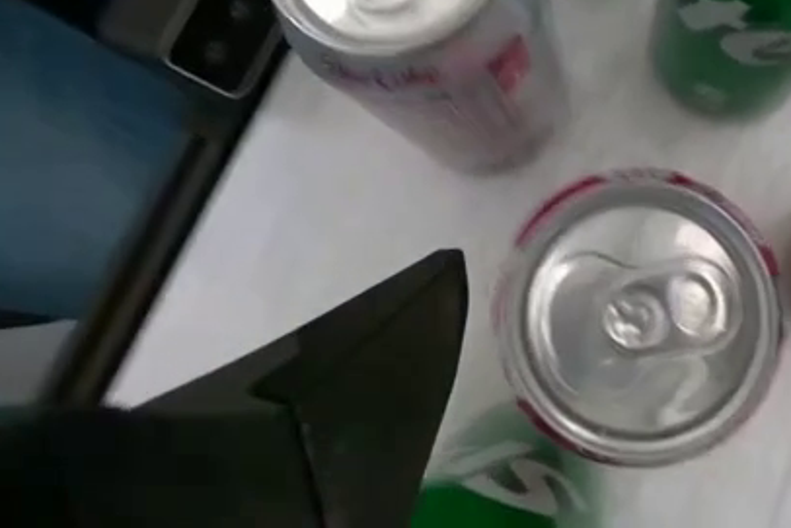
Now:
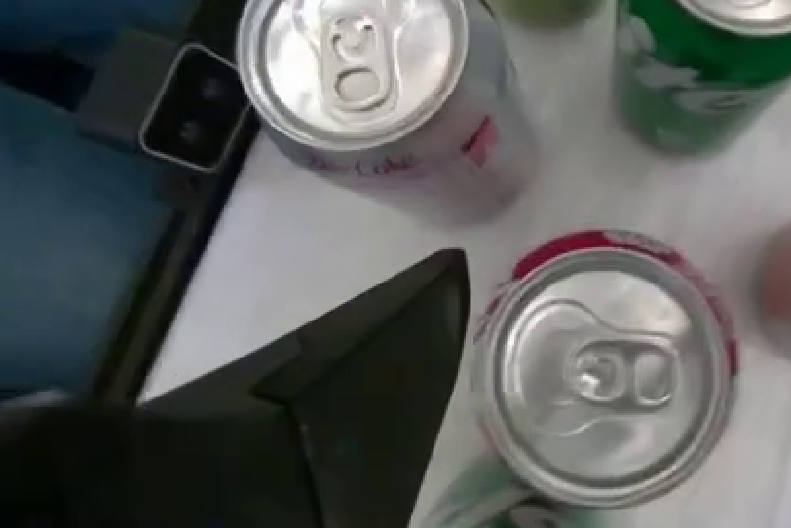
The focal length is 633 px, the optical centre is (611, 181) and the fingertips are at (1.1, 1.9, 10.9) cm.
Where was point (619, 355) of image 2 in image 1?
[659, 300]
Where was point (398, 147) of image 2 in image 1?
[422, 56]
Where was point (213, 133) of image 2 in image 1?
[238, 58]
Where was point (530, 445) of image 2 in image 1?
[558, 395]
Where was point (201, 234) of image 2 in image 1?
[217, 167]
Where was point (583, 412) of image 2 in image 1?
[618, 359]
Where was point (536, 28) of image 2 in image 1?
out of view
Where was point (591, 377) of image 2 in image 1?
[626, 324]
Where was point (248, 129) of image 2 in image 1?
[273, 58]
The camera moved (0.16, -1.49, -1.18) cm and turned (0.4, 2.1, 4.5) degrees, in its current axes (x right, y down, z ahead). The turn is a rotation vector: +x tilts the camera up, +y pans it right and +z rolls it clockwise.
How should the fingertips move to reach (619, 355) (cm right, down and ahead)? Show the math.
Match in image 1: (659, 300)
Lens distortion: small
Without the rotation = (659, 300) rotated by (-0.4, -2.1, -4.5) degrees = (645, 301)
Parallax in y = 301 - 355 = -54 px
Pixels from centre = 301 - 181 = 120 px
Depth = (focal length * move down - pixels from centre * move ahead) / parallax = (633 * (-1.49) - 120 * (-1.18)) / (-54) = (-943.17 - (-141.6)) / (-54) = -801.57 / (-54) = 14.8 cm
Right of the camera = (x - centre x) * depth / focal length = (619 - 611) * 14.8 / 633 = 0.2 cm
Down from the camera = (y - centre y) * depth / focal length = (355 - 181) * 14.8 / 633 = 4.1 cm
Offset = (right, down, depth) - fingertips = (0.2, 4.1, 14.8) - (1.1, 1.9, 10.9) = (-0.9, 2.2, 3.9) cm
Would the fingertips close on that exact spot? no
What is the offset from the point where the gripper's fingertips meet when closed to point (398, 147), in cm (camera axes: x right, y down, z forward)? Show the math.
Match in image 1: (422, 56)
Lens distortion: small
Without the rotation = (422, 56) rotated by (-0.4, -2.1, -4.5) degrees = (388, 75)
Parallax in y = 75 - 147 = -72 px
Pixels from centre = 75 - 181 = -106 px
Depth = (focal length * move down - pixels from centre * move ahead) / parallax = (633 * (-1.49) - (-106) * (-1.18)) / (-72) = (-943.17 - 125.08) / (-72) = -1068.25 / (-72) = 14.8 cm
Right of the camera = (x - centre x) * depth / focal length = (398 - 611) * 14.8 / 633 = -5.0 cm
Down from the camera = (y - centre y) * depth / focal length = (147 - 181) * 14.8 / 633 = -0.8 cm
Offset = (right, down, depth) - fingertips = (-5.0, -0.8, 14.8) - (1.1, 1.9, 10.9) = (-6.1, -2.7, 3.9) cm
Would the fingertips close on that exact spot? no
